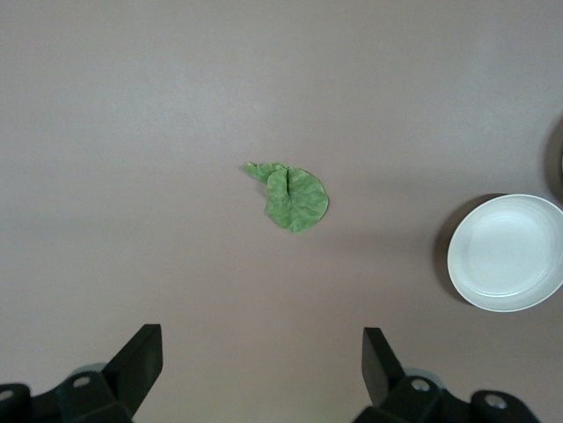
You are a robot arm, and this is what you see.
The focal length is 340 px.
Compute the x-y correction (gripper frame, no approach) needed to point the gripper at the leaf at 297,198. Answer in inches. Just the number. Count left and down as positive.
(-1.2, -2.1)
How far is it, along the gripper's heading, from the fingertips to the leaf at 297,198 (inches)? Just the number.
15.7
